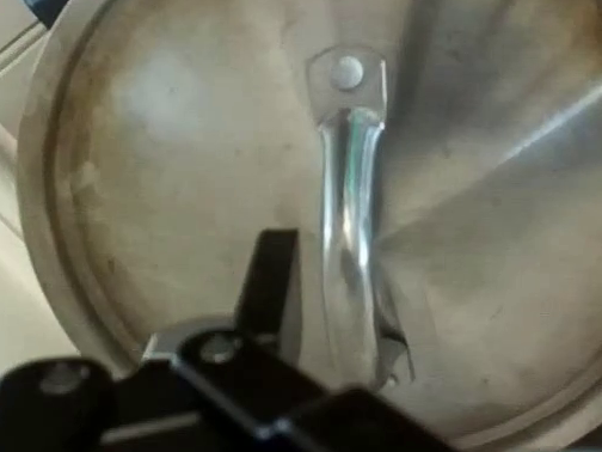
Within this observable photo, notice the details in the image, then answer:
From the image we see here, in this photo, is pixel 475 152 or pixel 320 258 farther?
pixel 475 152

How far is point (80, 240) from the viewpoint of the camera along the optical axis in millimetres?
263

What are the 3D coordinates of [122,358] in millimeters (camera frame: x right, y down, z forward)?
(-53, 39, 272)

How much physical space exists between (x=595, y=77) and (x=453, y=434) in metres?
0.123

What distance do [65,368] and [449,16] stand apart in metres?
0.138

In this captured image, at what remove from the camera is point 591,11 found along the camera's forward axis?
210mm

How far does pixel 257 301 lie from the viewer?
0.131 metres

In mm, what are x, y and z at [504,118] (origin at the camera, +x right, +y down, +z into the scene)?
(53, -28, 223)

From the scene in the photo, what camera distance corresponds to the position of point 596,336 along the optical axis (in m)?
0.255

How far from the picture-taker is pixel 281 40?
0.220 metres

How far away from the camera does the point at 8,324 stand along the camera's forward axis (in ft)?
1.176

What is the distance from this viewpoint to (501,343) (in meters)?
0.255

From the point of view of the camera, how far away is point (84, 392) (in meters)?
0.109

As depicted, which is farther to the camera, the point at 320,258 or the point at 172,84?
the point at 172,84

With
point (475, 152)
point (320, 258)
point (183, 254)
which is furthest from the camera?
point (183, 254)

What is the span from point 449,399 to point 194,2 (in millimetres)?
138

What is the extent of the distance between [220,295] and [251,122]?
56 mm

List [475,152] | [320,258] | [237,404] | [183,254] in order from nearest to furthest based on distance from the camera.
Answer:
[237,404], [320,258], [475,152], [183,254]

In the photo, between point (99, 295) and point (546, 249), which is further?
point (99, 295)

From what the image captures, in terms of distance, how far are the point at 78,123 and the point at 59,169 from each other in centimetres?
1.6

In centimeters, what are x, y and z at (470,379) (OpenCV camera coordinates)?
(5.1, 4.5, 26.2)

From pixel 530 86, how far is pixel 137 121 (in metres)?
0.105

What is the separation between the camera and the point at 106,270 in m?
0.265
